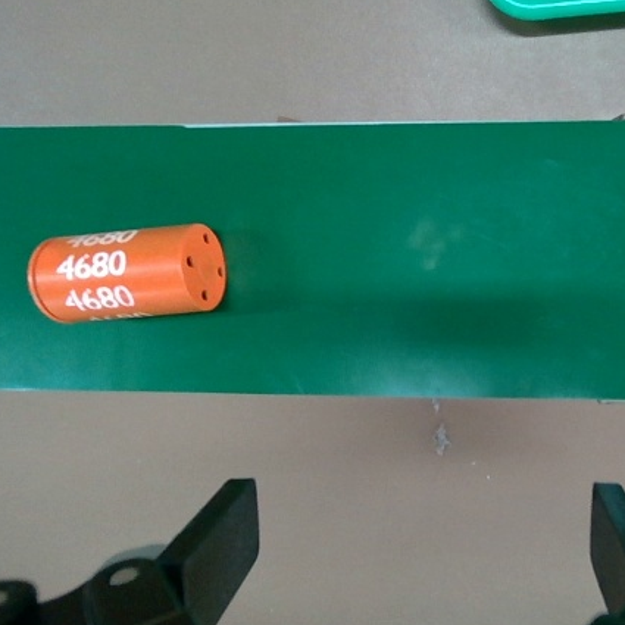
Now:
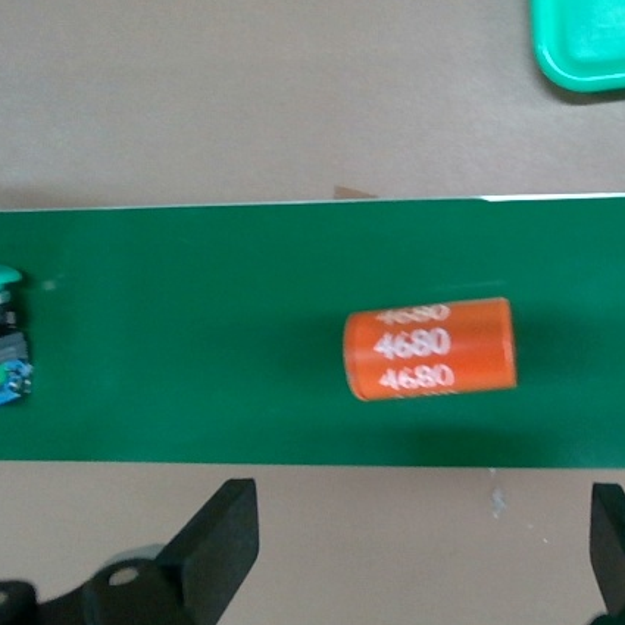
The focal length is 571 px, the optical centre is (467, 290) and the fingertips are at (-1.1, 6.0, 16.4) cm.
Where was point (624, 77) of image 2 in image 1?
[571, 5]
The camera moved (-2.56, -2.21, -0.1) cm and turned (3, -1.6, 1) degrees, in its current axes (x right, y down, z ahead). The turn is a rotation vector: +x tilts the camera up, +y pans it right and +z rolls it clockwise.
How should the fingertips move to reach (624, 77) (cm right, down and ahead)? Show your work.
Same point in image 1: (571, 5)
Lens distortion: small
With the camera's turn undone = (571, 5) rotated by (-3, 1.6, -1) degrees = (580, 38)
Parallax in x = 580 - 624 = -44 px
Pixels from centre = 580 - 467 = 113 px
Depth = (focal length * move right - pixels from centre * move ahead) / parallax = (571 * (-2.56) - 113 * (-0.1)) / (-44) = (-1461.76 - (-11.3)) / (-44) = -1450.46 / (-44) = 33.0 cm
Right of the camera ~ 9.2 cm
Down from the camera ~ -12.4 cm
From the fingertips = (right, down, depth) - fingertips = (9.2, -12.4, 33.0) - (-1.1, 6.0, 16.4) = (10.3, -18.4, 16.6) cm
Between the fingers? no
